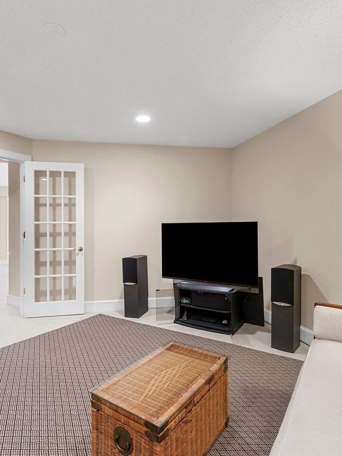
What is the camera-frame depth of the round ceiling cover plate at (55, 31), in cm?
164.1
